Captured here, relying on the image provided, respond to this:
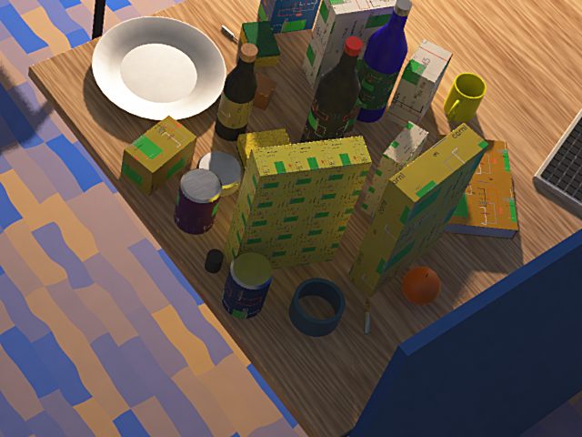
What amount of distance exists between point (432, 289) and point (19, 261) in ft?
4.24

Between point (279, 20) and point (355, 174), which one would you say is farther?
point (279, 20)

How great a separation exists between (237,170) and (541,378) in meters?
0.82

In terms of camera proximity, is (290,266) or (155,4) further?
(155,4)

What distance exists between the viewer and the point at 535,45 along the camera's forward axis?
9.026ft

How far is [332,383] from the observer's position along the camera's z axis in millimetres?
2212

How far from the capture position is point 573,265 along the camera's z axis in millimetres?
2023

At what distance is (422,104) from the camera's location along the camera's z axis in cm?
248.5

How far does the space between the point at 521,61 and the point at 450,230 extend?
1.609ft

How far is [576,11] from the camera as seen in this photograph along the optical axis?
283.4 cm

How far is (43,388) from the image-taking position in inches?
119.03

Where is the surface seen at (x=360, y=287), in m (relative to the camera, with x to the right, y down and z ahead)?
(0.125, 0.123, 2.325)

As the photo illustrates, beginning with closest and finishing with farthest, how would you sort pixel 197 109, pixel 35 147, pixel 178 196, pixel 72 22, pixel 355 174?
pixel 355 174 < pixel 178 196 < pixel 197 109 < pixel 35 147 < pixel 72 22

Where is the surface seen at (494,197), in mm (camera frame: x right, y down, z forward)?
(387, -41, 2462)

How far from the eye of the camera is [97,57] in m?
2.48

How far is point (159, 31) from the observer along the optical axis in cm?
256.0

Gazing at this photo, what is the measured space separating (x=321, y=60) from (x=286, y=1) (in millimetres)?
153

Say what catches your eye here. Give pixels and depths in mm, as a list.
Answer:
- box (416,208): 2111 mm
